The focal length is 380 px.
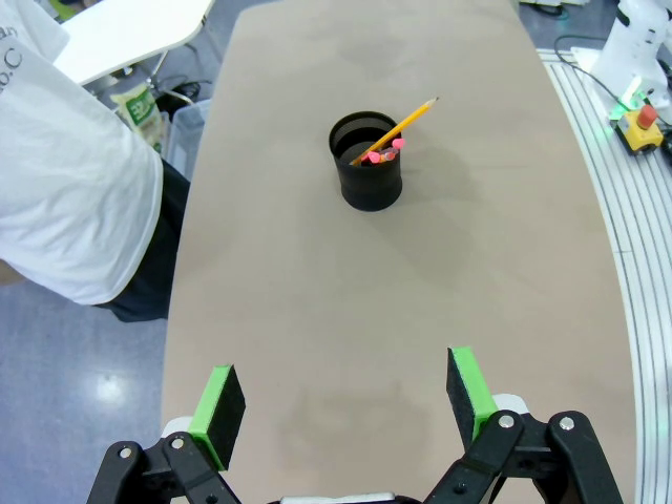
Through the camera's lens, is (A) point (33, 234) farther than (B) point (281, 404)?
Yes

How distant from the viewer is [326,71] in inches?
23.76

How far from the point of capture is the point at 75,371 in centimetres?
154.6

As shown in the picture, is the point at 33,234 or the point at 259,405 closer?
the point at 259,405

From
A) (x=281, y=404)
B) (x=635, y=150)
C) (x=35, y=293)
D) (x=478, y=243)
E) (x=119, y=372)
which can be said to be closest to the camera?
(x=281, y=404)

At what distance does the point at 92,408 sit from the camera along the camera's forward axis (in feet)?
4.790

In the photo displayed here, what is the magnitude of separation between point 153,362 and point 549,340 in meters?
1.559

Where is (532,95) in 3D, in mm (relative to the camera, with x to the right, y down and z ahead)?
(316, -269, 524)

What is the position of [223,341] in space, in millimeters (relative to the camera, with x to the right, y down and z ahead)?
(-146, 103, 462)

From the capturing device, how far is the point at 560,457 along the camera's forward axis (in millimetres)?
79

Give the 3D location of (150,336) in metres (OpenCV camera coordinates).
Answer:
(-0.836, 0.339, 1.535)

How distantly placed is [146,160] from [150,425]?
123.9cm

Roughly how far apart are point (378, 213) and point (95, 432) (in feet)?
5.771

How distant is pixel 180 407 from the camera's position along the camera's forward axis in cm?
43.8

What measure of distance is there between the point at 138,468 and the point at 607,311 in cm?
49.9

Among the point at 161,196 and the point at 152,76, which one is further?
the point at 152,76

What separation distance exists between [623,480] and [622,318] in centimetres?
20.7

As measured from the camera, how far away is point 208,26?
858 millimetres

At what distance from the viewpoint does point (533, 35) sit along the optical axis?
1.770 meters

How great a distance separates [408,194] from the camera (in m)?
0.493

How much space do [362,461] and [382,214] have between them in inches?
11.95

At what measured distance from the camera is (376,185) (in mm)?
439

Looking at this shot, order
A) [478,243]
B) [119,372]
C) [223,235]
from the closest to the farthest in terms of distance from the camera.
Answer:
[478,243], [223,235], [119,372]
